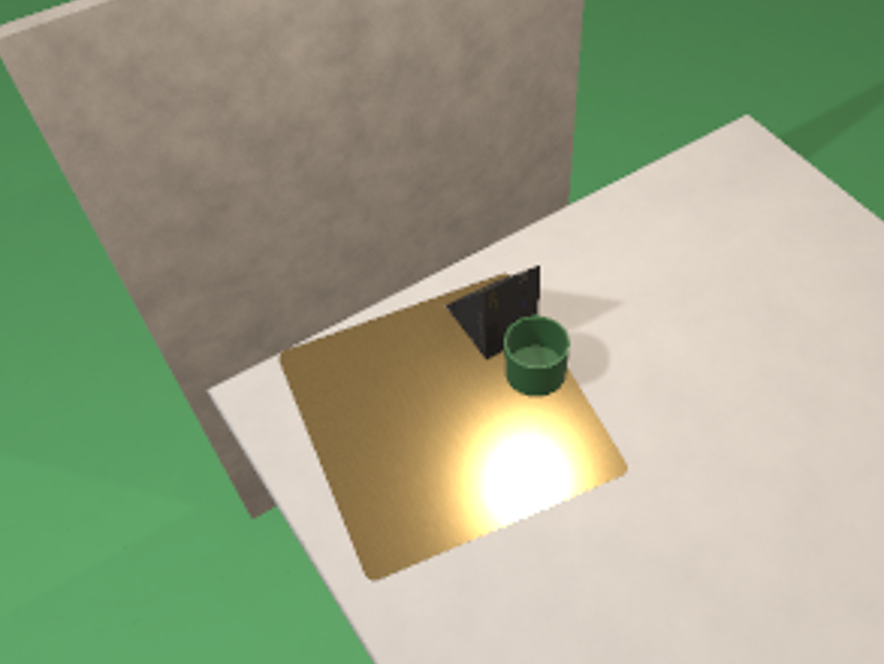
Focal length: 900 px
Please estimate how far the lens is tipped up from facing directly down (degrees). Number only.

38

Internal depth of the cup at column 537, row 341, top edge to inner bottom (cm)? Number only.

4.5

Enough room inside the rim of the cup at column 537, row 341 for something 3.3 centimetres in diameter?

yes

